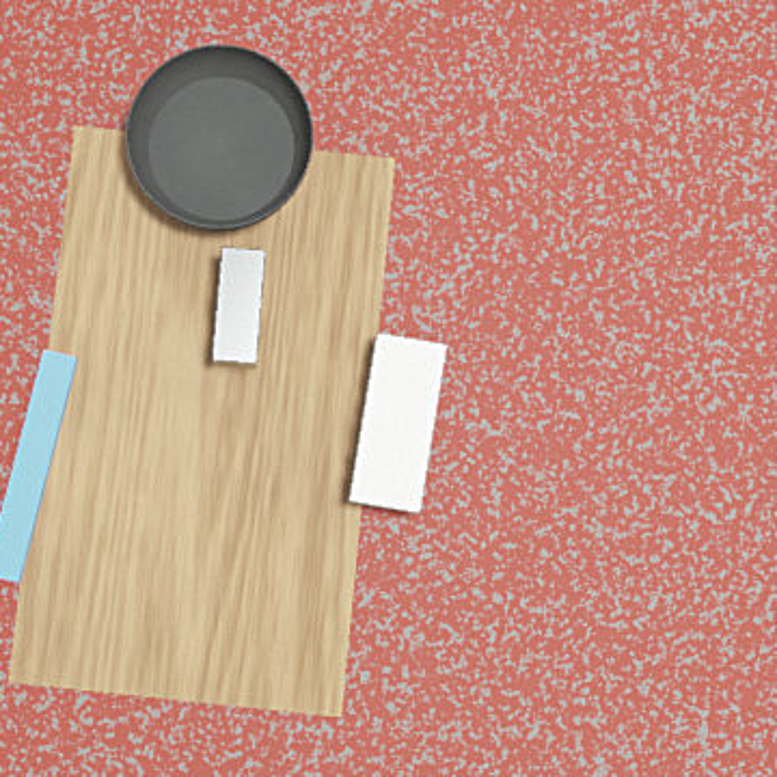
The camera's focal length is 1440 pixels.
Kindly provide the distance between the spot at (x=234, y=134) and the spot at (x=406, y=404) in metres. 0.211 m
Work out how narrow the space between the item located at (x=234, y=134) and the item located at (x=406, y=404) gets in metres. 0.100 m
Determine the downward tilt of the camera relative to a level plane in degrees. 83 degrees
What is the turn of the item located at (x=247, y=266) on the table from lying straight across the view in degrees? 86 degrees
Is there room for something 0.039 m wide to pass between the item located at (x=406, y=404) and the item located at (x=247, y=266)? Yep
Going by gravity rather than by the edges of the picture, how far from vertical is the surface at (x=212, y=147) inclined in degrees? 90 degrees
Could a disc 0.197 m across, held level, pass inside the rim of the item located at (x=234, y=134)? Nope
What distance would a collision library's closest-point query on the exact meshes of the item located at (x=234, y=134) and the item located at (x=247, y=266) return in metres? 0.012 m
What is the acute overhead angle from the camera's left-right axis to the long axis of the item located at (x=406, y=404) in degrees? 81 degrees
